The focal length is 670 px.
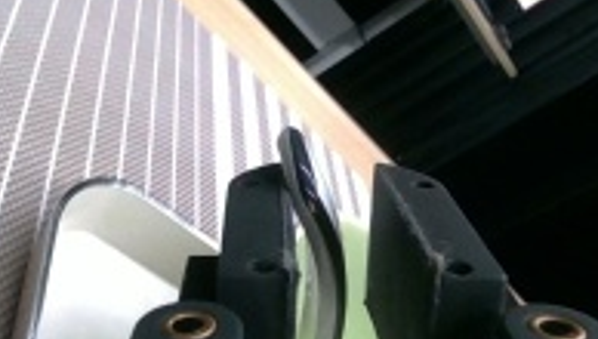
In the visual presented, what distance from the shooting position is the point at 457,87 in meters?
2.614

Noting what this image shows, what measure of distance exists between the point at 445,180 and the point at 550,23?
3.675ft

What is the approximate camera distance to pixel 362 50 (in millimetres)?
2498

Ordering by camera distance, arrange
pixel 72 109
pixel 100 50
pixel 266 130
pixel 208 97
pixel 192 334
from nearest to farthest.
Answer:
pixel 192 334
pixel 72 109
pixel 100 50
pixel 208 97
pixel 266 130

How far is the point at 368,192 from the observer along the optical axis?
0.448 meters

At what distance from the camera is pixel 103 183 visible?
178 mm

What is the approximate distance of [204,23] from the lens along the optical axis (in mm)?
355

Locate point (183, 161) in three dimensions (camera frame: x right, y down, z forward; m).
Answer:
(-0.046, -0.003, 0.262)

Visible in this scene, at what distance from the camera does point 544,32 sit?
8.220 feet

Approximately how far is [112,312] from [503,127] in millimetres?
1536

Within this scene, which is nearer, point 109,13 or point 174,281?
point 174,281

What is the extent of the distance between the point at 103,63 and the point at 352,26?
6.423 feet

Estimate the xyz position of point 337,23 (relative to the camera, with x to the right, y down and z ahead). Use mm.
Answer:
(119, -464, 2129)

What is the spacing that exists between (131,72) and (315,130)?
176 mm

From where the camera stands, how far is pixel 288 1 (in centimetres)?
206.0

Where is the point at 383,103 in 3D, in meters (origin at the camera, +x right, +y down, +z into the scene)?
(0.329, -0.259, 2.644)

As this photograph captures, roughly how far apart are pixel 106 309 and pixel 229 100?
165mm

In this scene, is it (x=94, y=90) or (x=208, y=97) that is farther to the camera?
(x=208, y=97)

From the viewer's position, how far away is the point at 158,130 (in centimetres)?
25.7

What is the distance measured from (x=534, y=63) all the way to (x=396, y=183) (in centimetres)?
265.8

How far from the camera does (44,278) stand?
14.5 centimetres

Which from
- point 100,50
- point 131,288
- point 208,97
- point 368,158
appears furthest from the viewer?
point 368,158

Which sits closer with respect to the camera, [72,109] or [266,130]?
[72,109]
